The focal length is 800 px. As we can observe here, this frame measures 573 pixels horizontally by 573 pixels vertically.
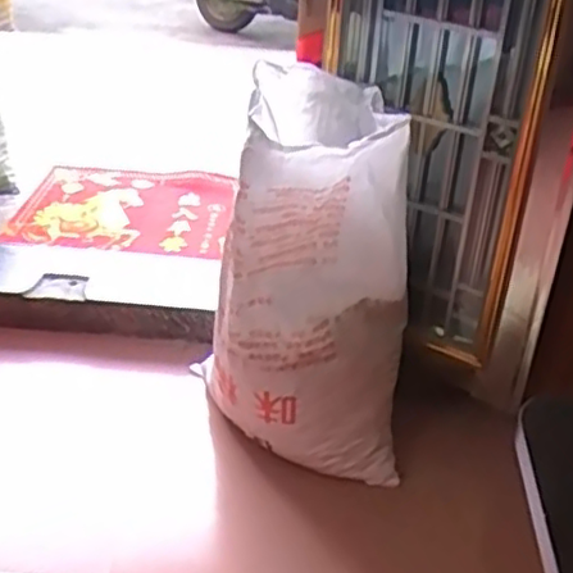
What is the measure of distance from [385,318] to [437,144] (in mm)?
303

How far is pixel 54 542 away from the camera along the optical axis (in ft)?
5.936

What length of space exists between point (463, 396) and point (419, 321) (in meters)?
0.173

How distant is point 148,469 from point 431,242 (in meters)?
0.828

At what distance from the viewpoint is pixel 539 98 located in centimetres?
117.9

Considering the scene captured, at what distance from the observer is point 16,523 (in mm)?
1809

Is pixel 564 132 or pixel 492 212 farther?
pixel 492 212

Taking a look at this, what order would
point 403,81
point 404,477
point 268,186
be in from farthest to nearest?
1. point 404,477
2. point 403,81
3. point 268,186

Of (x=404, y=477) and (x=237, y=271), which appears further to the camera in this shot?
(x=404, y=477)

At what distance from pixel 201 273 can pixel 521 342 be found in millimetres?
671

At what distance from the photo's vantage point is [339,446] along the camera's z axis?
52.98 inches

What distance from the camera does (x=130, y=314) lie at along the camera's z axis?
1.686m

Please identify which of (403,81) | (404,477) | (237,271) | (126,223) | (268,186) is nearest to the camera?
(268,186)

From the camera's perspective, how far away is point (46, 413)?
69.80 inches

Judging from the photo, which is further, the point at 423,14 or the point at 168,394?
the point at 168,394

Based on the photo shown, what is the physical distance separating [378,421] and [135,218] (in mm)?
1013

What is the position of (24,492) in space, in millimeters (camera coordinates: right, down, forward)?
(-582, 460, 1806)

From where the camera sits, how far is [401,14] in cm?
124.3

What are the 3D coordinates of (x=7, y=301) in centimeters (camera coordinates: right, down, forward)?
(-57.6, 3.1, 166.7)

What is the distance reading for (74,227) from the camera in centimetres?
201.1

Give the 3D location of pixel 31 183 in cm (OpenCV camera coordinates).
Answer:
(-70.8, -28.5, 223.9)

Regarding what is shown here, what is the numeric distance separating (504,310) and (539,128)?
335mm

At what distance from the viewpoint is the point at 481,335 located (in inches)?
55.81
